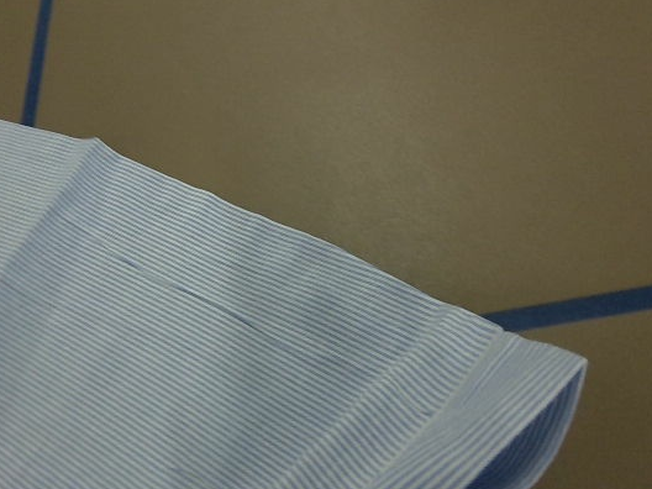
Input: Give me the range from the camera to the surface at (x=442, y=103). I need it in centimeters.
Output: 29.5
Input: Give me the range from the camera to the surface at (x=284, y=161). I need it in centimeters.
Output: 29.1
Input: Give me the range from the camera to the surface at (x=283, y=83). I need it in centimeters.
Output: 31.5
